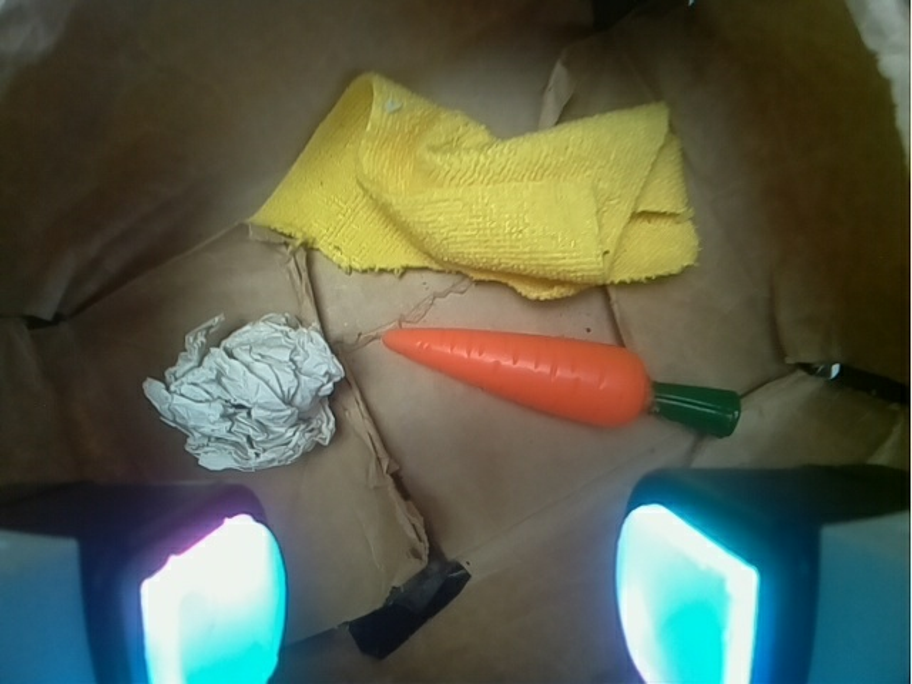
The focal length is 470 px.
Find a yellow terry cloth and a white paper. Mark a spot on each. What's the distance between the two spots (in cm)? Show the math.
Yellow terry cloth: at (499, 207), depth ≈ 15.3 cm
White paper: at (250, 388), depth ≈ 14.8 cm
Gap in the image plane ≈ 9.9 cm
Depth gap = 15.3 − 14.8 = 0.5 cm
Straight-line distance = √(gap in the image plane² + depth gap²) = √(9.9² + 0.5²) = 9.9 cm
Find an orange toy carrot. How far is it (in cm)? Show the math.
Position in the image: (535, 374)
Edges: (404, 355), (738, 405)
Size in pixels = √((738 − 404)² + (405 − 355)²) = 338 px
Actual size ≈ 12.4 cm
Depth = focal length × actual size ÷ size in pixels = 470 × 12.4 ÷ 338 = 17.2 cm
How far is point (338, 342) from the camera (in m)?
0.190
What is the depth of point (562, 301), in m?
0.188
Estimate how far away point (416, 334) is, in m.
0.183
